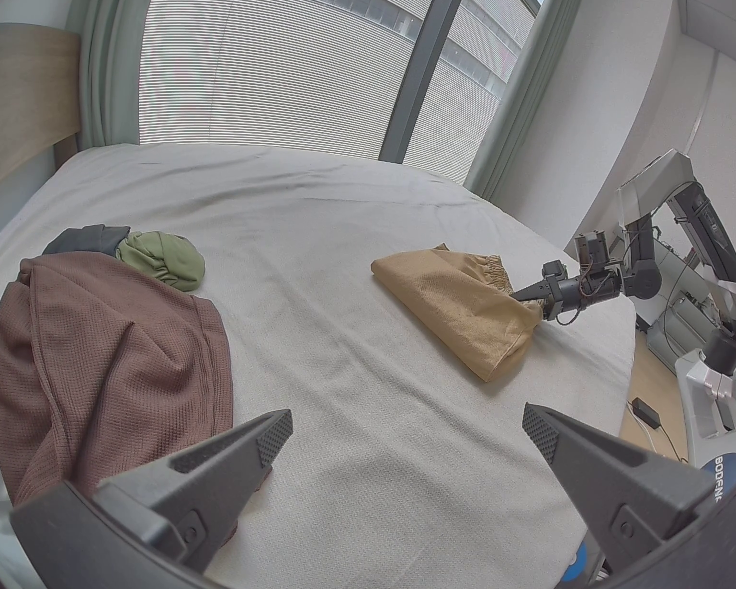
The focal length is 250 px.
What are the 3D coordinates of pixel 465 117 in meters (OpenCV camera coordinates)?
(0.650, -1.246, 1.406)

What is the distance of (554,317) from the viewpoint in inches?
14.06

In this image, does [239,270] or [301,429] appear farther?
[239,270]

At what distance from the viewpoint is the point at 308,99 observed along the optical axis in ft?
3.42

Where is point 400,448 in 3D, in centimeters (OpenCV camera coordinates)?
(2.7, 14.5, 20.9)

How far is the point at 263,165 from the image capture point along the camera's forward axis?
731mm

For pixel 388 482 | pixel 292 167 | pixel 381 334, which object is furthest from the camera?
pixel 292 167

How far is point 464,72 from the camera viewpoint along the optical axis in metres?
1.17

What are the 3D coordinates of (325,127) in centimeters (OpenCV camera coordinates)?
(-25.4, -89.8, 118.8)

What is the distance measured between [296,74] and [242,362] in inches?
52.36

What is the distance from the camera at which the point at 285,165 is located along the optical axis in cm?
78.0

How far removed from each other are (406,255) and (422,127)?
1.41 meters

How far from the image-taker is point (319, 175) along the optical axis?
0.77 m

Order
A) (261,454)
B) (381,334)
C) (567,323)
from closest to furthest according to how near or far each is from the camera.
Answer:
(261,454) < (381,334) < (567,323)

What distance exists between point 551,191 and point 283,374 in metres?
2.22

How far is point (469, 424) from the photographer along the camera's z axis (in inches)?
9.40

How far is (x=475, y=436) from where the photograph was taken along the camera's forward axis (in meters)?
0.23

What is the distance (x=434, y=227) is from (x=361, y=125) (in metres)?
1.03

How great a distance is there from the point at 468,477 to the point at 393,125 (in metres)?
1.67

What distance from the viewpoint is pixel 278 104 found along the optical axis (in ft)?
3.26

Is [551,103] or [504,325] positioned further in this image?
[551,103]

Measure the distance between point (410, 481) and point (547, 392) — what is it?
24.7 cm

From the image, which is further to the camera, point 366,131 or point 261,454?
point 366,131
